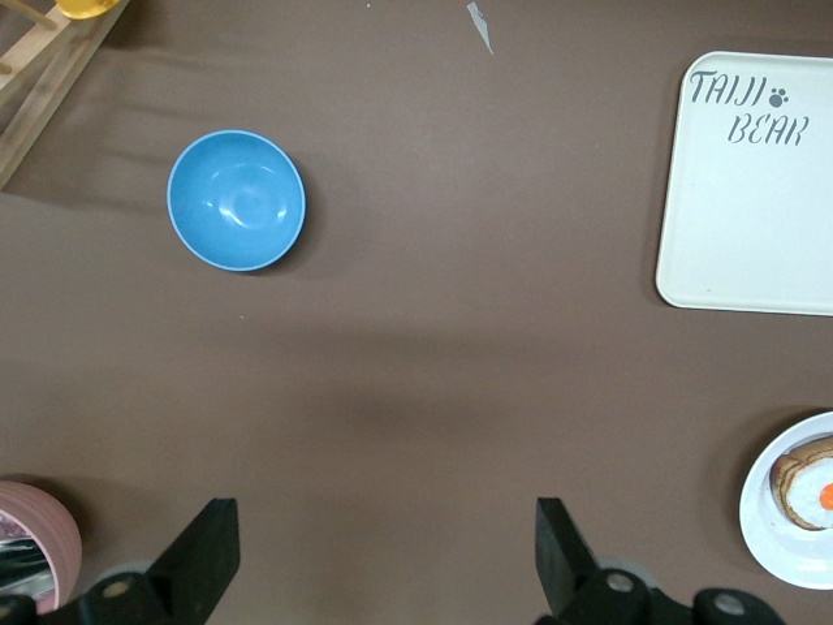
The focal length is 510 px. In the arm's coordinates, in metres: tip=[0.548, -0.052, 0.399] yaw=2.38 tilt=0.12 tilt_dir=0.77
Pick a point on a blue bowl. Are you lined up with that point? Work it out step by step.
Blue bowl: pixel (236, 189)
Going straight down, the gripper lands at: (413, 300)
Gap right in the image ~ -0.182 m
Gap up in the image ~ 0.124 m
Image right, in the arm's axes = (cos(yaw), sin(yaw)) = (cos(2.38), sin(2.38)) = (-0.724, 0.690)
Image up, in the arm's axes = (-sin(yaw), cos(yaw)) = (-0.690, -0.724)
Move = gap right * image right + gap up * image up = -0.182 * (-0.724, 0.690) + 0.124 * (-0.690, -0.724) = (0.046, -0.215) m
Target = tip + move = (0.548, -0.052) + (0.046, -0.215) = (0.594, -0.267) m
Distance to move = sqrt(0.046**2 + (-0.215)**2) = 0.220 m
Lined up (within 0.02 m)? 0.220 >= 0.02, so no
